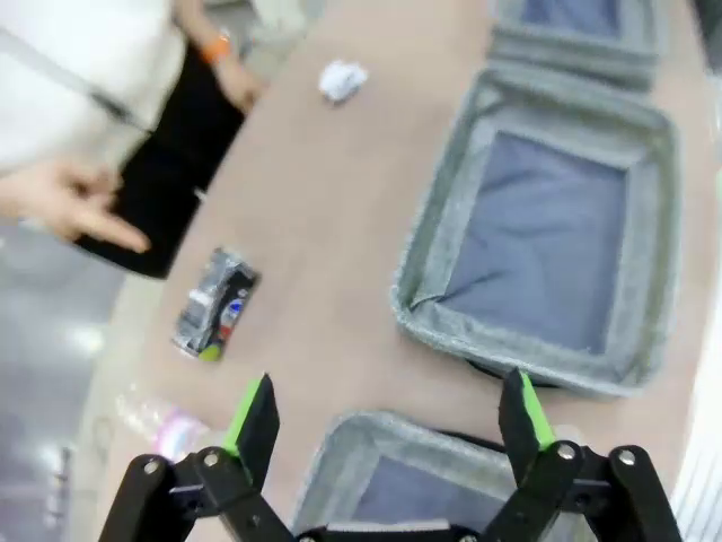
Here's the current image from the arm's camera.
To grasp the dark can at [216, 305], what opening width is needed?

5.8 cm

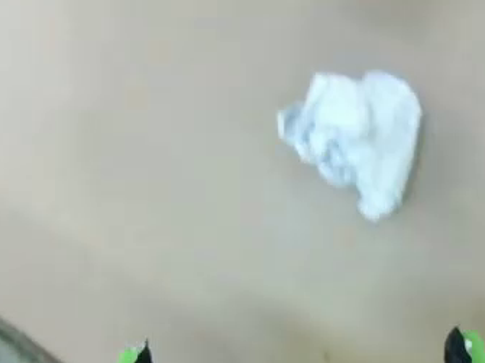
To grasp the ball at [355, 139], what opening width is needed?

5.3 cm

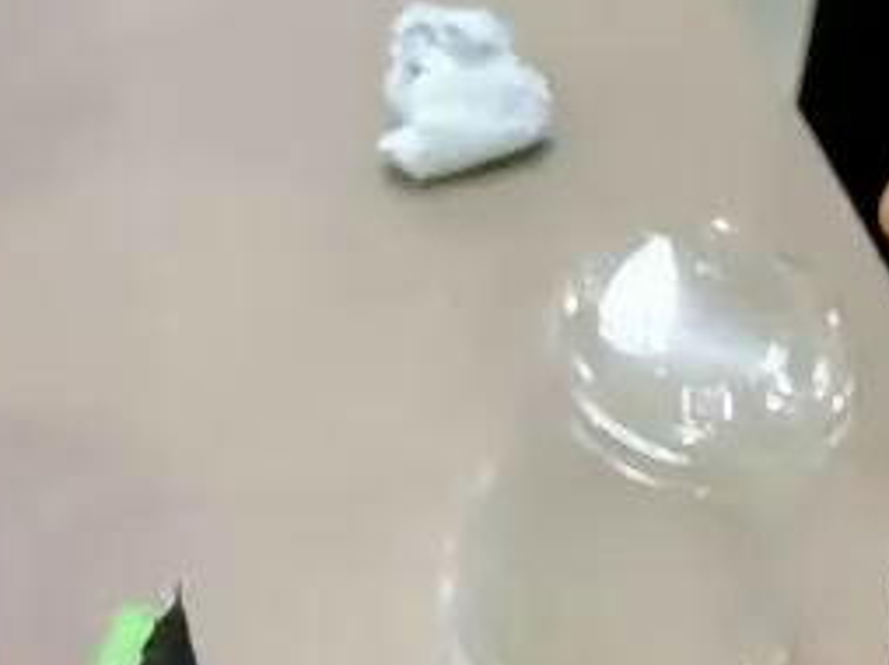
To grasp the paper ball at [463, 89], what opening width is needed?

4.9 cm

